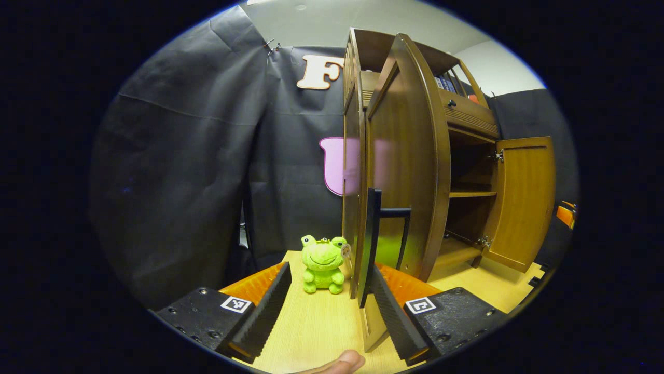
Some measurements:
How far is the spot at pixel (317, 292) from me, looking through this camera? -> Looks like 445 millimetres.
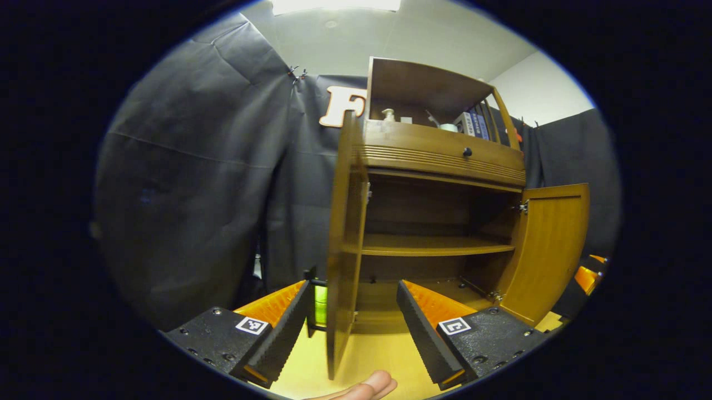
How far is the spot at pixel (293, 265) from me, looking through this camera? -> Looks like 739 millimetres.
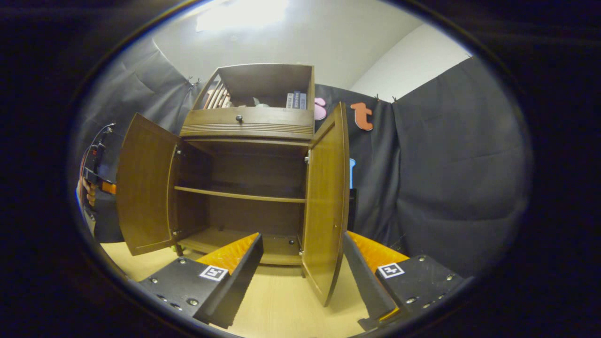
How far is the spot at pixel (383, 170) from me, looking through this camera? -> Looks like 962 millimetres.
